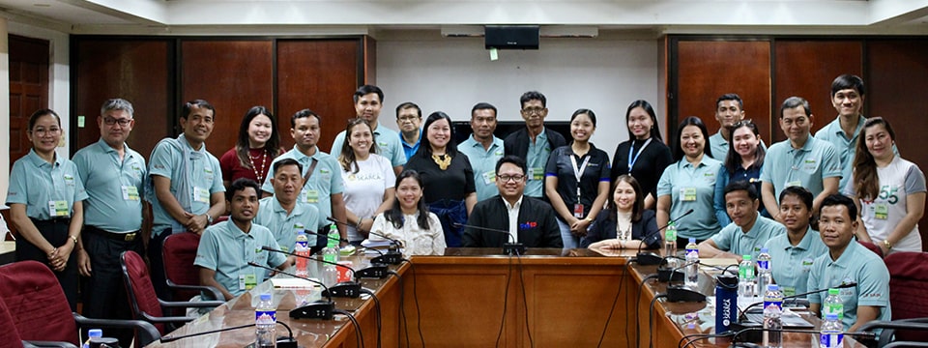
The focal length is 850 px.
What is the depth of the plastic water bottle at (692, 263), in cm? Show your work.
Opposite edges: (692, 238), (690, 288)
True size across the line of sight ≈ 21.5 cm
Size in the image = √((692 - 690)² + (288 - 238)²) = 50 px
Distance from the camera = focal length · true size / size in the image = 850 · 21.5 / 50 = 365.5 cm
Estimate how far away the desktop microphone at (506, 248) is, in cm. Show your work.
Opposite edges: (455, 224), (525, 251)
True size across the line of sight ≈ 39.4 cm
Size in the image = √((525 - 455)² + (251 - 224)²) = 75 px
Distance from the camera = focal length · true size / size in the image = 850 · 39.4 / 75 = 446.5 cm
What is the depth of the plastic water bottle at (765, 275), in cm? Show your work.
Opposite edges: (763, 248), (763, 296)
True size across the line of sight ≈ 19.1 cm
Size in the image = 296 - 248 = 48 px
Distance from the camera = focal length · true size / size in the image = 850 · 19.1 / 48 = 338.2 cm
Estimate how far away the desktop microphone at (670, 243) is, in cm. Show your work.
Opposite edges: (693, 210), (641, 265)
True size across the line of sight ≈ 36.9 cm
Size in the image = √((693 - 641)² + (265 - 210)²) = 76 px
Distance from the camera = focal length · true size / size in the image = 850 · 36.9 / 76 = 412.7 cm
